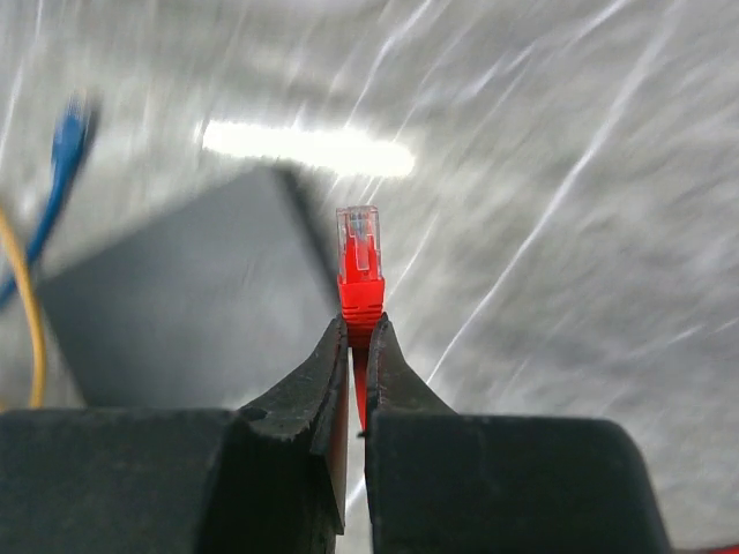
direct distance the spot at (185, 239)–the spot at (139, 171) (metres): 0.063
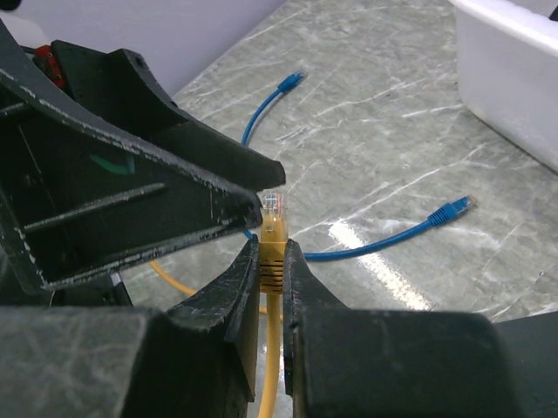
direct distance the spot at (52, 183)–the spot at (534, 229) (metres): 0.330
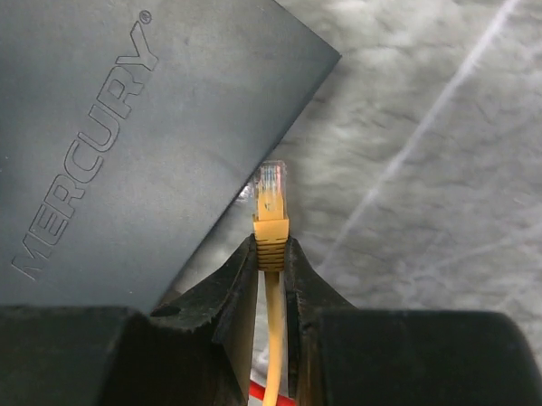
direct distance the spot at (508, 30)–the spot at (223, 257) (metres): 0.137
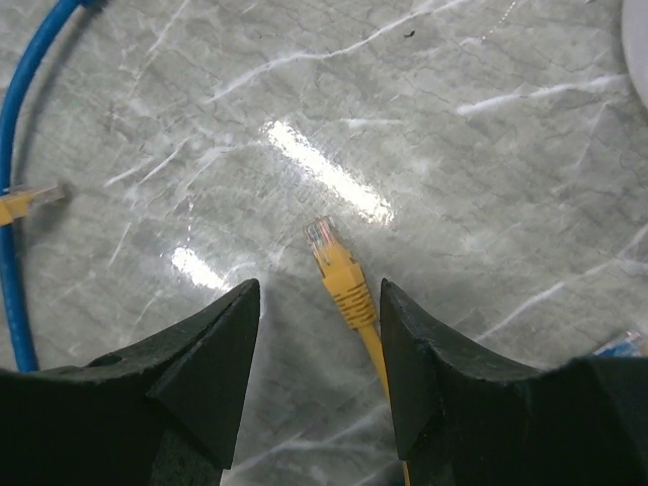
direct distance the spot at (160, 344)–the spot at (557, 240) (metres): 0.143
